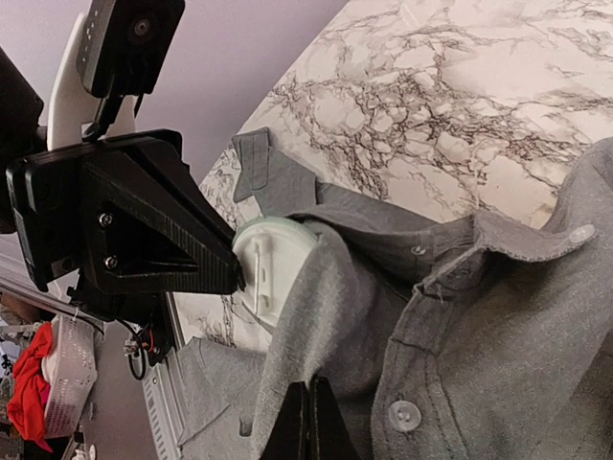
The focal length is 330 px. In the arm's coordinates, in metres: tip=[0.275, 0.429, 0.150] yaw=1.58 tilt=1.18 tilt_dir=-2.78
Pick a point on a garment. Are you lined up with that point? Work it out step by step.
Garment: at (471, 321)
Going straight down, the gripper lands at: (411, 398)
Gap right in the picture ≈ 0.033 m
Gap up in the picture ≈ 0.040 m
Picture right, in the arm's axes = (cos(yaw), sin(yaw)) = (cos(1.58), sin(1.58)) = (-0.009, 1.000)
Picture up, in the arm's axes = (-sin(yaw), cos(yaw)) = (-1.000, -0.009)
Move = gap right * picture right + gap up * picture up = 0.033 * (-0.009, 1.000) + 0.040 * (-1.000, -0.009) = (-0.040, 0.033) m
Target = tip + move = (0.275, 0.429) + (-0.040, 0.033) = (0.235, 0.462) m
Length of the move = sqrt((-0.040)^2 + 0.033^2) = 0.052 m
Lined up (within 0.02 m)? 0.052 >= 0.02, so no
